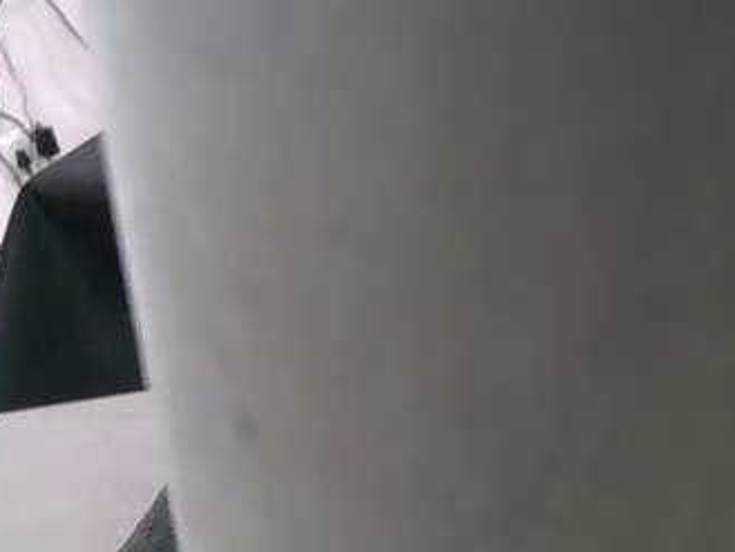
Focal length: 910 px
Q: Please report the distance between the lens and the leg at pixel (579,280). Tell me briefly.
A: Maybe 0.045m.
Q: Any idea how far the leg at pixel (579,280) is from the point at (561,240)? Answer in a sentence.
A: The distance is about 0.002m.
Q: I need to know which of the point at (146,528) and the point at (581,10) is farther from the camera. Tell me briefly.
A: the point at (146,528)
